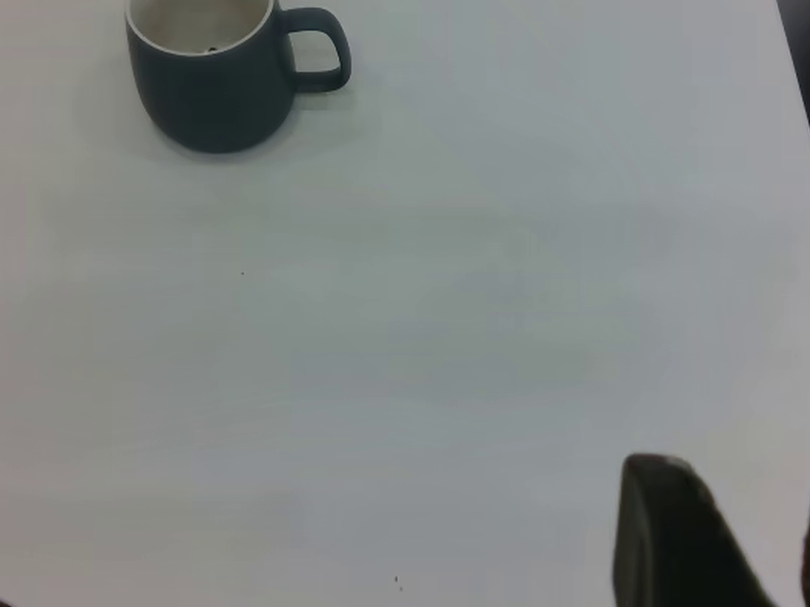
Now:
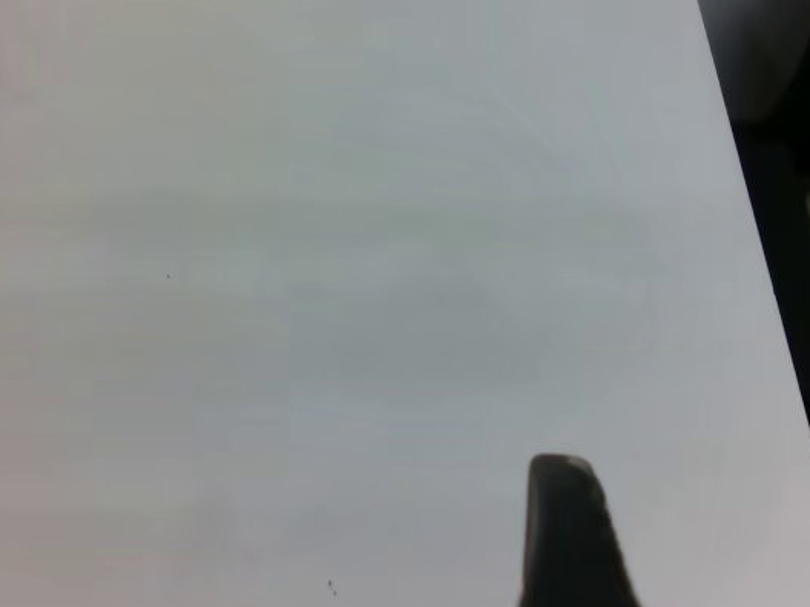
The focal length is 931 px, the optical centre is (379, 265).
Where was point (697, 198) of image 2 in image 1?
[773, 200]
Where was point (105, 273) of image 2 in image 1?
[180, 266]
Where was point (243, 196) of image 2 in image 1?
[314, 194]
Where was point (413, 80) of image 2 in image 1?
[484, 80]
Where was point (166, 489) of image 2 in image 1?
[236, 477]
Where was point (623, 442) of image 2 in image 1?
[693, 445]
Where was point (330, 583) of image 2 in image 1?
[395, 575]
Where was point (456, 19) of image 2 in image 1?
[528, 19]
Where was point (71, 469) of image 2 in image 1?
[146, 455]
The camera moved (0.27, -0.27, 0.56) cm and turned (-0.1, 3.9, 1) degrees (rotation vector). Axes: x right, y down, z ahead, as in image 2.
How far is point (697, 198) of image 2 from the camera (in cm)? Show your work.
In image 1: (773, 200)
Lens distortion: small
Without the rotation = (773, 200) rotated by (0.1, -3.9, -1) degrees = (699, 194)
Shift in y = 194 - 198 = -4 px, too small to triangulate
Depth by eye ≈ 57.2 cm
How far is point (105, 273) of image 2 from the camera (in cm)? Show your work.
In image 1: (180, 266)
Lens distortion: small
Without the rotation = (180, 266) rotated by (0.1, -3.9, -1) degrees = (113, 268)
Shift in x = 113 - 105 = 8 px, too small to triangulate
Depth by eye ≈ 52.1 cm
